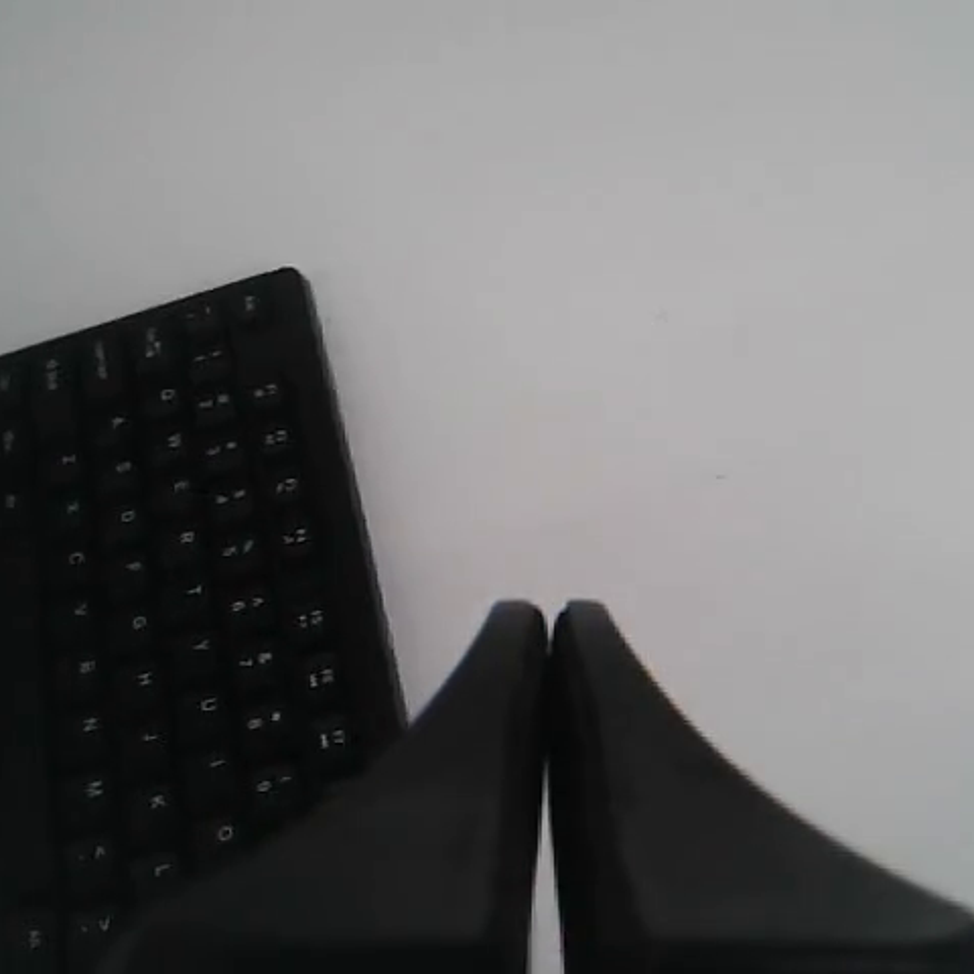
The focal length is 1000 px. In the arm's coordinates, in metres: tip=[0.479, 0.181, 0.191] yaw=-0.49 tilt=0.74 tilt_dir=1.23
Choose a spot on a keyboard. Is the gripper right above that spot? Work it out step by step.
Keyboard: pixel (169, 670)
Going straight down, the gripper lands at: (608, 794)
Gap right in the image ≈ -0.135 m
Gap up in the image ≈ 0.034 m
Image right, in the arm's axes = (cos(yaw), sin(yaw)) = (cos(-0.49), sin(-0.49)) = (0.882, -0.471)
Image up, in the arm's axes = (-sin(yaw), cos(yaw)) = (0.471, 0.882)
Move = gap right * image right + gap up * image up = -0.135 * (0.882, -0.471) + 0.034 * (0.471, 0.882) = (-0.103, 0.094) m
Goal = tip + move = (0.479, 0.181) + (-0.103, 0.094) = (0.376, 0.275) m
Distance to move = sqrt((-0.103)^2 + 0.094^2) = 0.139 m
Lined up (within 0.02 m)? 0.139 >= 0.02, so no
